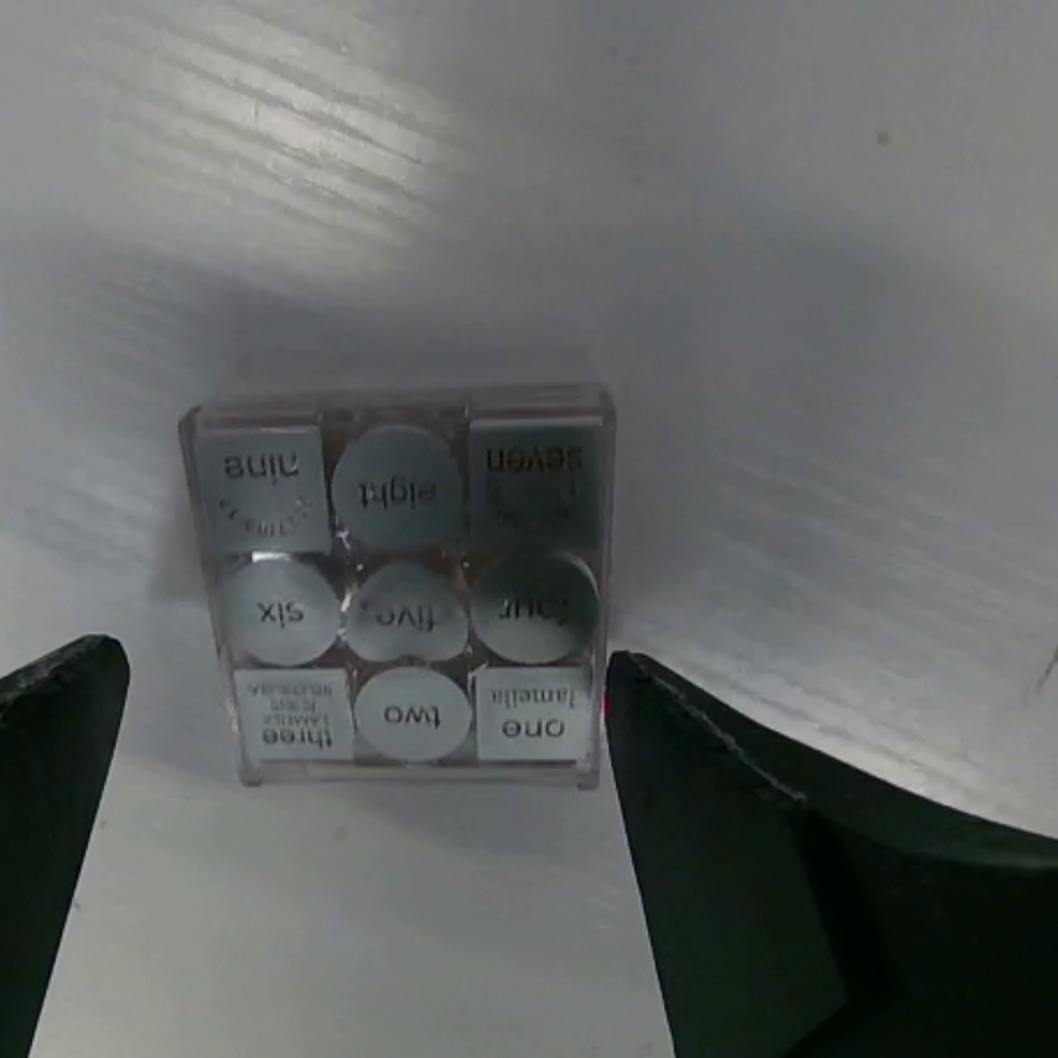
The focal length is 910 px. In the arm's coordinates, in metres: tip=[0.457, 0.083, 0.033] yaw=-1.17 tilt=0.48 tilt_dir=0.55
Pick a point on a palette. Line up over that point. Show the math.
Palette: at (403, 545)
Spot straight below the gripper: (363, 648)
Gap right in the image ≈ 0.007 m
Gap up in the image ≈ 0.020 m
Image right, in the arm's axes = (cos(yaw), sin(yaw)) = (cos(-1.17), sin(-1.17)) = (0.390, -0.921)
Image up, in the arm's axes = (-sin(yaw), cos(yaw)) = (0.921, 0.390)
Move = gap right * image right + gap up * image up = 0.007 * (0.390, -0.921) + 0.020 * (0.921, 0.390) = (0.021, 0.001) m
Goal = tip + move = (0.457, 0.083) + (0.021, 0.001) = (0.478, 0.084) m
Length of the move = sqrt(0.021^2 + 0.001^2) = 0.021 m
Lined up already (within 0.02 m)? 0.021 >= 0.02, so no
